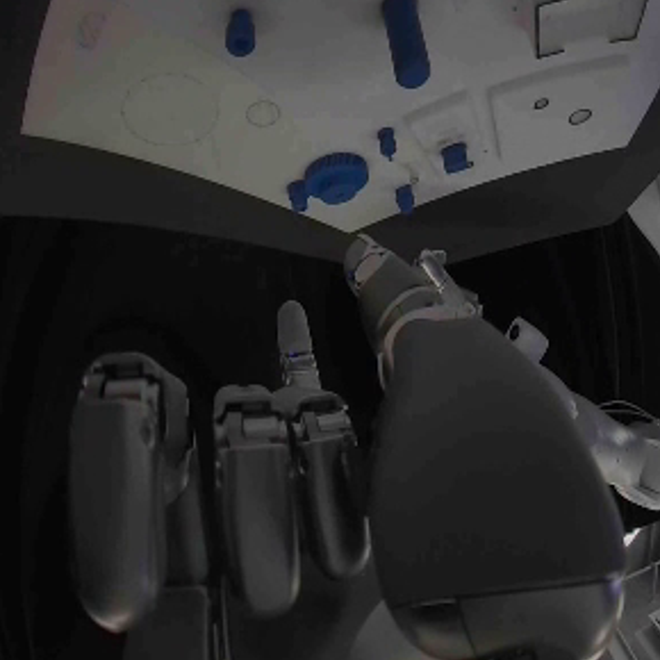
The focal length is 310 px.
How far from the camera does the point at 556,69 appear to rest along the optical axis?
0.490 feet

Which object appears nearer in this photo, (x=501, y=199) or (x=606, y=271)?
(x=501, y=199)

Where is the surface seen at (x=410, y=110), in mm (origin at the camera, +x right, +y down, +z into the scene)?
(58, -137, 209)

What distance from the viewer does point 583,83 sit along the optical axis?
14.7 centimetres

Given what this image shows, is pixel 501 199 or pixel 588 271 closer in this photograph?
pixel 501 199

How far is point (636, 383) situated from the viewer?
0.880 metres

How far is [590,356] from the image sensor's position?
3.200ft

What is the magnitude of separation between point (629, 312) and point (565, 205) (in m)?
1.039

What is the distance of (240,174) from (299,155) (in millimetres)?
54

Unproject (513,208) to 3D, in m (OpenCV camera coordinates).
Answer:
(0.288, -0.163, 0.418)

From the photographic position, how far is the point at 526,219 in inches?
18.80

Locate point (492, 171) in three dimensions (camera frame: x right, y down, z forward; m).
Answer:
(0.180, -0.149, 0.299)

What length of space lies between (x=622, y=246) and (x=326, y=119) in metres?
1.501

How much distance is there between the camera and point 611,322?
3.130ft

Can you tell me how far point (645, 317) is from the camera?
88.0 cm

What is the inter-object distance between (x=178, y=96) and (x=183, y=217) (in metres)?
0.164

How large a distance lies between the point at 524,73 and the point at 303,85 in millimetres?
155

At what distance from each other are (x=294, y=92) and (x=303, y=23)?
4.4 centimetres

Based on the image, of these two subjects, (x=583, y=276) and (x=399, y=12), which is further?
(x=583, y=276)

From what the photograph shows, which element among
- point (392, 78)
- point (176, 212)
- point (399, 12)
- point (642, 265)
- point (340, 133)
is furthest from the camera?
point (642, 265)

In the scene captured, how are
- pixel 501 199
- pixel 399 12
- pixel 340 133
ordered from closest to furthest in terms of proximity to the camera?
pixel 399 12 → pixel 340 133 → pixel 501 199

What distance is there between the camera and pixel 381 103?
19.9 centimetres

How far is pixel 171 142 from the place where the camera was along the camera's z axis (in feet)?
0.642
